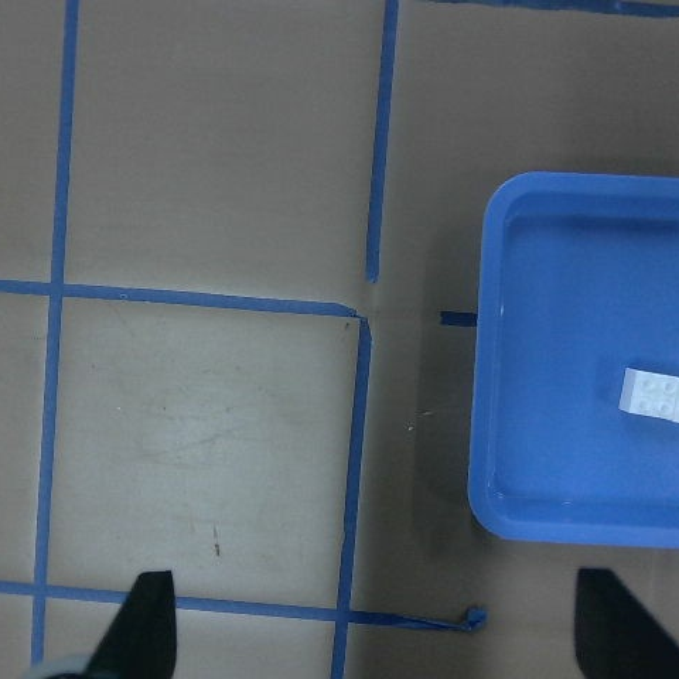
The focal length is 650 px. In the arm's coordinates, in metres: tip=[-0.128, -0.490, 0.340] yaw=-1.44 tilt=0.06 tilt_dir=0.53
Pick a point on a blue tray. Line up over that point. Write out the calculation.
Blue tray: pixel (611, 275)
Going straight down, the gripper lands at: (354, 392)
Error right in the image ≈ 0.194 m
Error up in the image ≈ 0.089 m
Image right, in the arm's axes = (cos(yaw), sin(yaw)) = (cos(-1.44), sin(-1.44)) = (0.130, -0.991)
Image up, in the arm's axes = (-sin(yaw), cos(yaw)) = (0.991, 0.130)
Move = error right × image right + error up × image up = 0.194 × (0.130, -0.991) + 0.089 × (0.991, 0.130) = (0.113, -0.181) m
Goal = tip + move = (-0.128, -0.490) + (0.113, -0.181) = (-0.015, -0.671) m
Distance to move = √(0.113² + (-0.181)²) = 0.213 m
Lined up before moving (within 0.02 m)? 0.213 ≥ 0.02, so no
